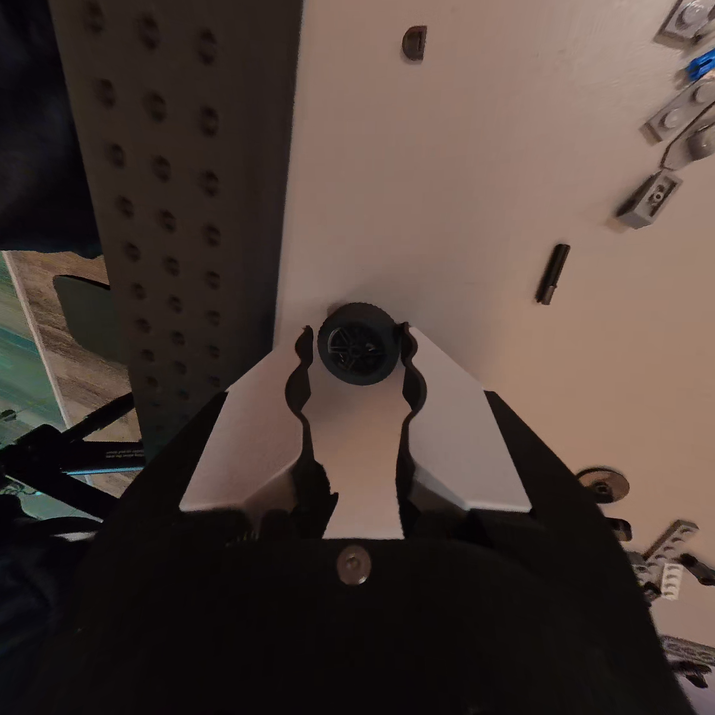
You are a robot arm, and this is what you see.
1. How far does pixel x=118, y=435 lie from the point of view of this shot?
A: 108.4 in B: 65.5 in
B
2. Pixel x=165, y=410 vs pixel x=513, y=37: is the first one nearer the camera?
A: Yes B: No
B
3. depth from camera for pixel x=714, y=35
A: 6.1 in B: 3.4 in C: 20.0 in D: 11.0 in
B
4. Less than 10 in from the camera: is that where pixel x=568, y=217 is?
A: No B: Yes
B
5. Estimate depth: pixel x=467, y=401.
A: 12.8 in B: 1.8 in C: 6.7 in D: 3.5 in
D
